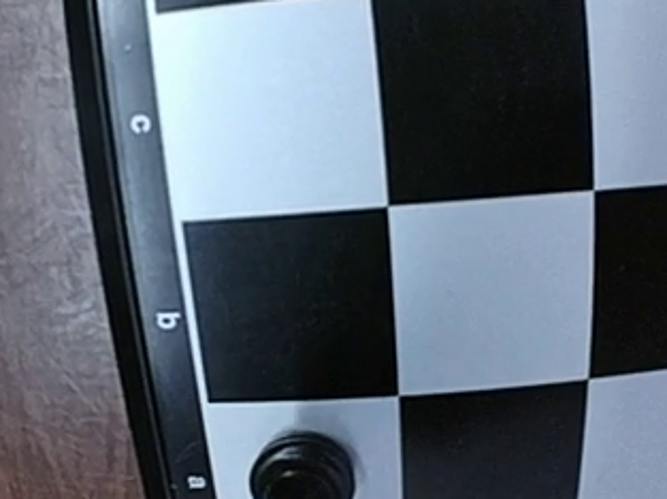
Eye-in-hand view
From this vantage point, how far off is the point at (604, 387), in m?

0.114 m

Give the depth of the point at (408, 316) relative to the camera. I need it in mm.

112 mm

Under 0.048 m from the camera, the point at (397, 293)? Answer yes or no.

no

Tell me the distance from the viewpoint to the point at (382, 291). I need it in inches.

4.4 in

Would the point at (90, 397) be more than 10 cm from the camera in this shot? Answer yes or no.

yes

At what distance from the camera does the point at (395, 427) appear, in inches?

4.6 in

